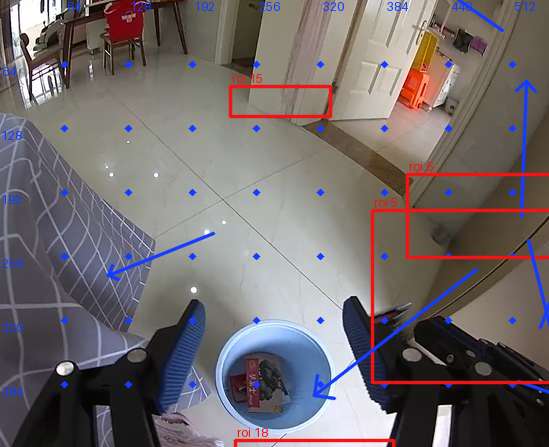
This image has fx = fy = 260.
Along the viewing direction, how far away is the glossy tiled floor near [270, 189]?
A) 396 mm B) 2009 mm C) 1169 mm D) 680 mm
C
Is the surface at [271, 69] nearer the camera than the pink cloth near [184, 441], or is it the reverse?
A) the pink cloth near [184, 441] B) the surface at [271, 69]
A
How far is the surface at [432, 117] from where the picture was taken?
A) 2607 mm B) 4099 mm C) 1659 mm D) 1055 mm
A
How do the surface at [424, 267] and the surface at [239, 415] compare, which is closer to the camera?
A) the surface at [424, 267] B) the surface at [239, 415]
B
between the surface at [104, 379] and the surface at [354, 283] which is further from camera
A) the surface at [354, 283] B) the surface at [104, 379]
A
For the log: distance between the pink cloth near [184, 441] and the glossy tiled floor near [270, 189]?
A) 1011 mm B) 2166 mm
A
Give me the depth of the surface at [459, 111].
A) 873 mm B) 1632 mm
A
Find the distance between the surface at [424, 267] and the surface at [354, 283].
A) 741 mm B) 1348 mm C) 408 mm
C
